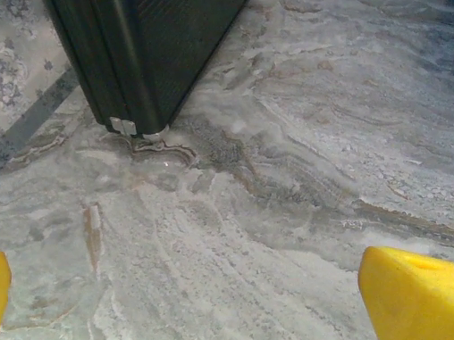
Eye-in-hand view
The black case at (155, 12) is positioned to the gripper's left.
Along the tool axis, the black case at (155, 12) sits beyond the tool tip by 177 millimeters.
